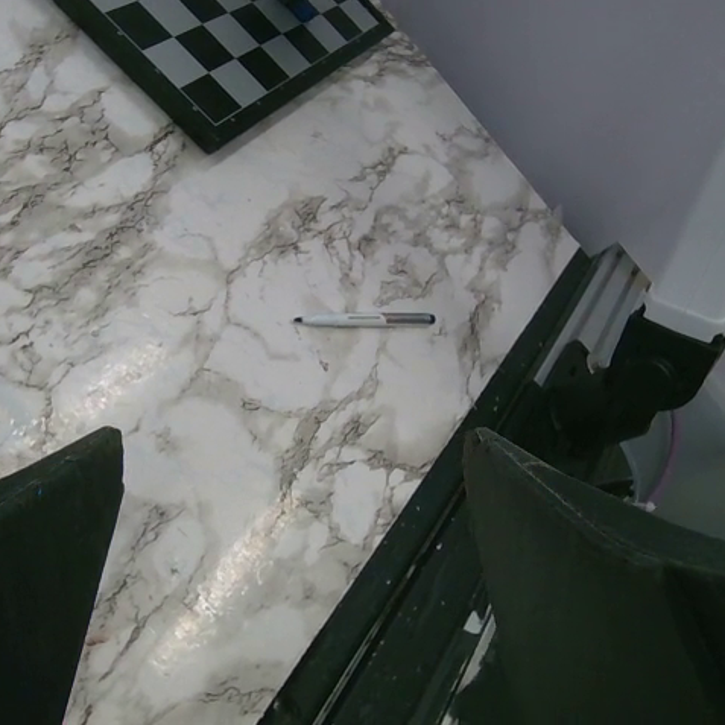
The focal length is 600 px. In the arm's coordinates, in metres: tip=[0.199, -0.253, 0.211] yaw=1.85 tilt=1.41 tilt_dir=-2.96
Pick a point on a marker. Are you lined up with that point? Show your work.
Marker: pixel (360, 318)
Spot straight below the gripper: (105, 566)
Error right in the picture ≈ 0.151 m
Error up in the picture ≈ 0.190 m
Picture right, in the arm's axes = (cos(yaw), sin(yaw)) = (cos(1.85), sin(1.85)) = (-0.276, 0.961)
Picture up, in the arm's axes = (-sin(yaw), cos(yaw)) = (-0.961, -0.276)
Move = error right * picture right + error up * picture up = 0.151 * (-0.276, 0.961) + 0.190 * (-0.961, -0.276) = (-0.224, 0.093) m
Target = tip + move = (0.199, -0.253) + (-0.224, 0.093) = (-0.025, -0.160) m
Length of the move = sqrt((-0.224)^2 + 0.093^2) = 0.243 m
Lined up (within 0.02 m)? 0.243 >= 0.02, so no
